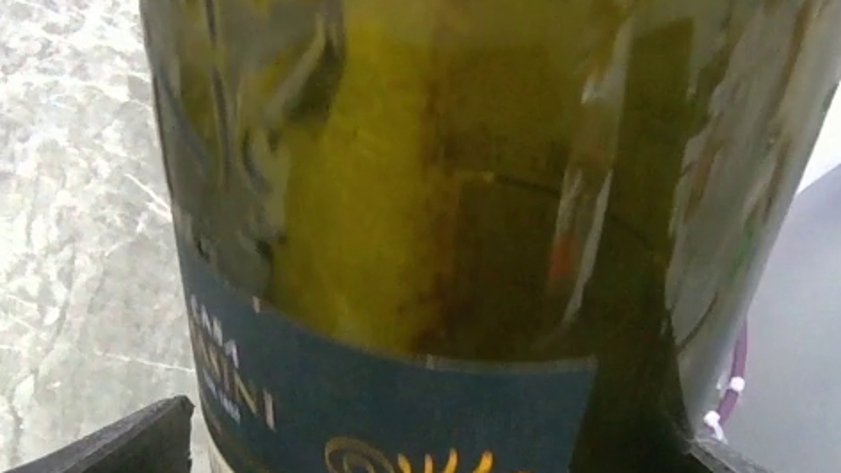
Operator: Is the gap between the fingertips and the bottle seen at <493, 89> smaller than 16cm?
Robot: Yes
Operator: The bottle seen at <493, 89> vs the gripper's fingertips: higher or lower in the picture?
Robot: Higher
